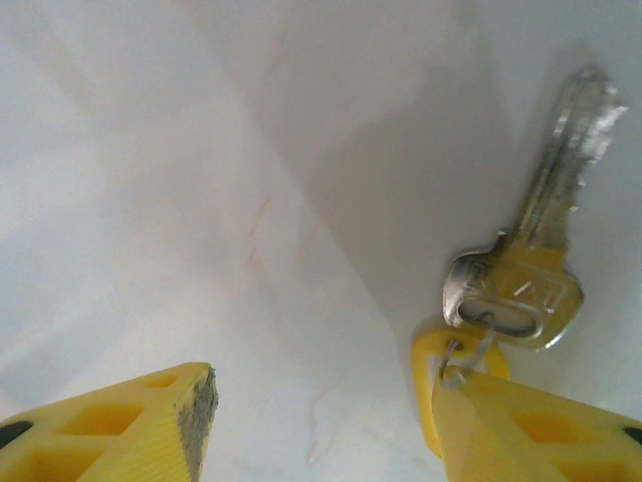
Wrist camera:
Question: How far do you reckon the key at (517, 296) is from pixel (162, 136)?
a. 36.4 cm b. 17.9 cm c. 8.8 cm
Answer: c.

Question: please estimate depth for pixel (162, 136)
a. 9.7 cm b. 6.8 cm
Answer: a.

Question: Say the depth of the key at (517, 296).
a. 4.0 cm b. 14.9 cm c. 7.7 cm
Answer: c.

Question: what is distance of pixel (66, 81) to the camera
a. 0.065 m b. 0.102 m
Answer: b.

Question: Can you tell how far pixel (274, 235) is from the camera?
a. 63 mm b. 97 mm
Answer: b.

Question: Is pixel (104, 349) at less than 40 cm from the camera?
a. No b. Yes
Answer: b.

